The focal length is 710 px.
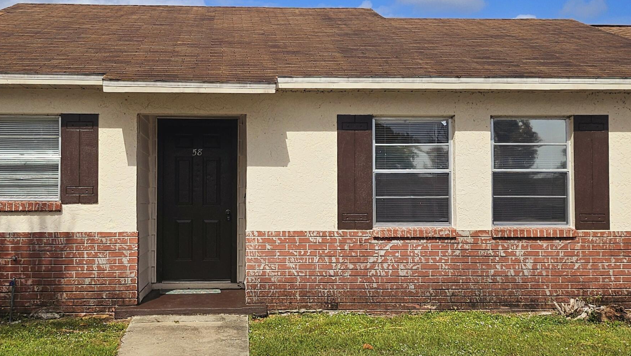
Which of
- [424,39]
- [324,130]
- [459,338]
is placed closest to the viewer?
[459,338]

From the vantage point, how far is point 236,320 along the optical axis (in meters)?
8.57

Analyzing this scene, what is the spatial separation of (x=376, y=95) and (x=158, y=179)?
11.0 ft

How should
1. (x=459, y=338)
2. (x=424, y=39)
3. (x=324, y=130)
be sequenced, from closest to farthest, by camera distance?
(x=459, y=338) < (x=324, y=130) < (x=424, y=39)

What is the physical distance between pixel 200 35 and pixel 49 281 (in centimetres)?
435

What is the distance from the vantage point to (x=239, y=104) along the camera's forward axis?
8.92 meters

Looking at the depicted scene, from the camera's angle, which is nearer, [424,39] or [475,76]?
[475,76]

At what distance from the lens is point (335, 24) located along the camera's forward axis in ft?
40.6

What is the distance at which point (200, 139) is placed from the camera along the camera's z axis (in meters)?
10.2

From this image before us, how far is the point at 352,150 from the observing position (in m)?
8.97

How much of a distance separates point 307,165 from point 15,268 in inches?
149

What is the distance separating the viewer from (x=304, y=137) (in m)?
8.97

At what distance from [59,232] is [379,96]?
4.30 meters

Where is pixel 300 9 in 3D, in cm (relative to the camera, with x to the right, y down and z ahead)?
(-29, -336, 1412)

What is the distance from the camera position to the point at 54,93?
8.72 metres

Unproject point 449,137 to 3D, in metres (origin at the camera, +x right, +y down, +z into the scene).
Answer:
(1.73, -0.52, 9.21)

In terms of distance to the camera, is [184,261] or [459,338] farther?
[184,261]

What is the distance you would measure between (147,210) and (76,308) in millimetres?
1535

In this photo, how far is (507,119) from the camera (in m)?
9.26

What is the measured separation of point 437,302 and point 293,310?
1818 mm

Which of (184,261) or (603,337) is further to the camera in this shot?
(184,261)

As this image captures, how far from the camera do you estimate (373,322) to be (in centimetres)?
850

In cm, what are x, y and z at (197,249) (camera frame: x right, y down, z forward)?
(-169, 101, 1020)
